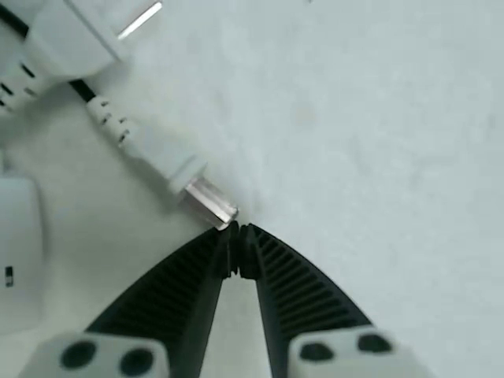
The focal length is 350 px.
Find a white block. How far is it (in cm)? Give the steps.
Pixel: (16, 260)
Edge pixels: (22, 177), (22, 330)
Size in pixels = 330 − 177 = 153 px
True size ≈ 5.0 cm
Distance from the camera = focal length × true size / size in pixels = 350 × 5.0 / 153 = 11.4 cm
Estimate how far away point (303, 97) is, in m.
0.116
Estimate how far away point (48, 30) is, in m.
0.091
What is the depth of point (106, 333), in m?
0.078
